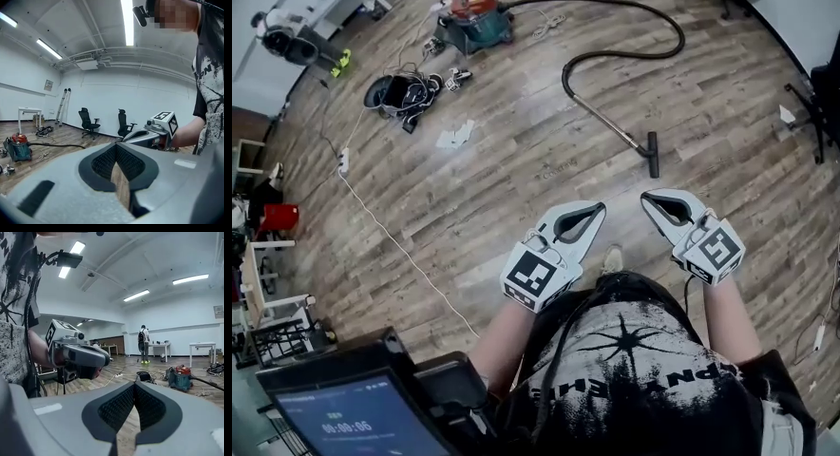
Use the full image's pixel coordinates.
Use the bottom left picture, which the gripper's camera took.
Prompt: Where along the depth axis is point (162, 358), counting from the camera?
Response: ~2.938 meters

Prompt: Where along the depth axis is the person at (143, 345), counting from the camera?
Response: ~3.366 meters

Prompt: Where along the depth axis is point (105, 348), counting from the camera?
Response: ~6.478 meters

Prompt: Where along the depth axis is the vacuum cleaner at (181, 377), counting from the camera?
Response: ~1.080 meters

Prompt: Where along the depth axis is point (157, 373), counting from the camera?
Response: ~2.052 meters

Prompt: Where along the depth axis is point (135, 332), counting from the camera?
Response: ~4.843 meters

